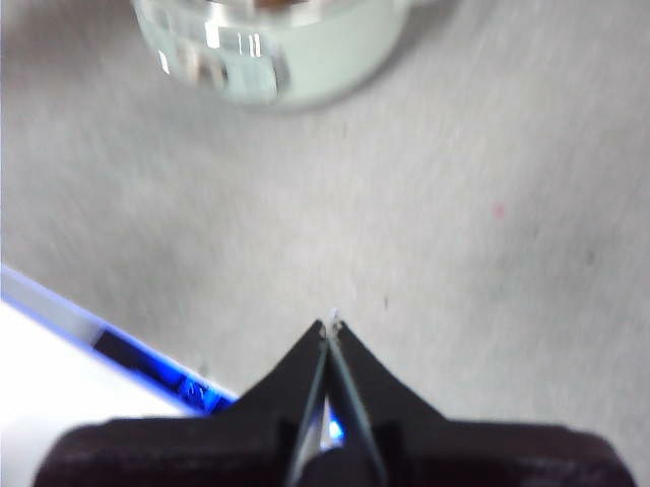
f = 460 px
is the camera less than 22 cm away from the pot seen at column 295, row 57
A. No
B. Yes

A

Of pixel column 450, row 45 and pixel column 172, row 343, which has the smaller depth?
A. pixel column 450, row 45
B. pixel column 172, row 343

B

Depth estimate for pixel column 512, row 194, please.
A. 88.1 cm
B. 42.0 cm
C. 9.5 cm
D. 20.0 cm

B

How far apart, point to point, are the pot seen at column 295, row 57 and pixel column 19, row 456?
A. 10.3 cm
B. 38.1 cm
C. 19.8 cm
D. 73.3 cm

B

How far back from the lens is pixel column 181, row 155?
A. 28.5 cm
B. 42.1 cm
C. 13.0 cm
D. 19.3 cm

B

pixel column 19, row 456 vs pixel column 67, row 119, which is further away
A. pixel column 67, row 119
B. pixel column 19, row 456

A

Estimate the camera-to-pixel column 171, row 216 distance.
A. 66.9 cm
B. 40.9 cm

B

